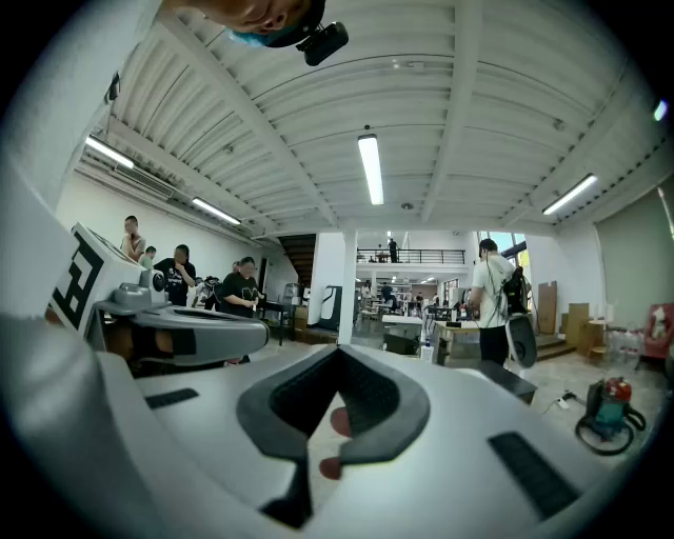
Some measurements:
measured depth of the surface at <339, 182>: 2.65 meters.
the surface at <280, 175> distance from the surface at <339, 182>: 1.09 meters.
true distance the surface at <351, 134> to the surface at <314, 158>: 0.70 meters.
nearest pick (the surface at <362, 187>, the surface at <351, 134>): The surface at <351, 134>.
